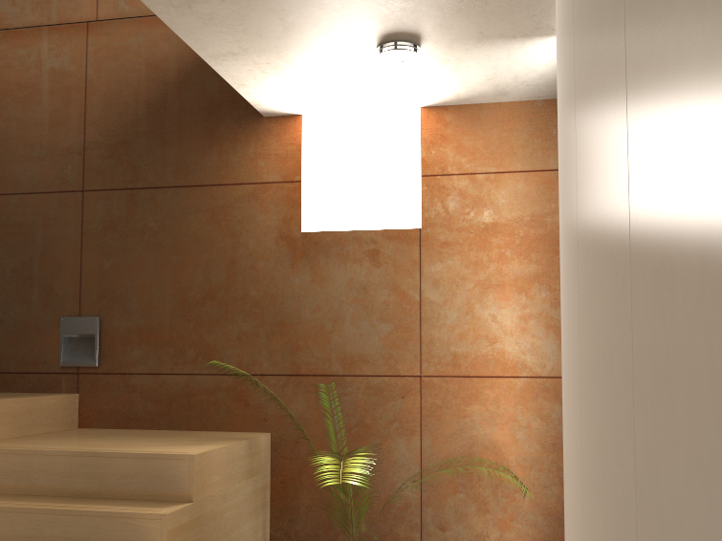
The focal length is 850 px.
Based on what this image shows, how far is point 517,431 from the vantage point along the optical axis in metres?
3.95

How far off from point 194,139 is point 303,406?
150 centimetres

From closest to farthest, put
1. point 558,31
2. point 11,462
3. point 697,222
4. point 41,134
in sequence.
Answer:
1. point 697,222
2. point 558,31
3. point 11,462
4. point 41,134

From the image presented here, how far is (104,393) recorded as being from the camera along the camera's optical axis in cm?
435

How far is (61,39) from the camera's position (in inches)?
182

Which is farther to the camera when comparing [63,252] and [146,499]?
[63,252]

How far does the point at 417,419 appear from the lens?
4038 mm

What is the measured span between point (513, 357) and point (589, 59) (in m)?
2.80

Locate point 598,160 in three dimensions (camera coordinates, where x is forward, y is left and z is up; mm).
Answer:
(1182, -325, 151)

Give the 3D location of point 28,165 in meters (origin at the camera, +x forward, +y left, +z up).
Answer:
(4.57, 1.81, 0.57)

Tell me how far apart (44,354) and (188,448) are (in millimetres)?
1465

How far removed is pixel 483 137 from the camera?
13.5ft

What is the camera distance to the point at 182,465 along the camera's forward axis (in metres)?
3.19

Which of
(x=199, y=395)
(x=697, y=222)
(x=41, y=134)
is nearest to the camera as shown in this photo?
(x=697, y=222)

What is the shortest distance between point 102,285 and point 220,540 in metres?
1.62

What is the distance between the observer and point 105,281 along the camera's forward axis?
442 cm

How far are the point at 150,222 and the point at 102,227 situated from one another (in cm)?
27

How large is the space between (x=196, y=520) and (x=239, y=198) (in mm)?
1740

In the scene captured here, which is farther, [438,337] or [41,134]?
[41,134]

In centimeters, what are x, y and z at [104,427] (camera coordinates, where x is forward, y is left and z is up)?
(433, 133, -82)

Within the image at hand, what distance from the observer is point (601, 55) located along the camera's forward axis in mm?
1111

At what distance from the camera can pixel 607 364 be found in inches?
42.5

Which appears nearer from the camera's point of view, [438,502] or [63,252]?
[438,502]
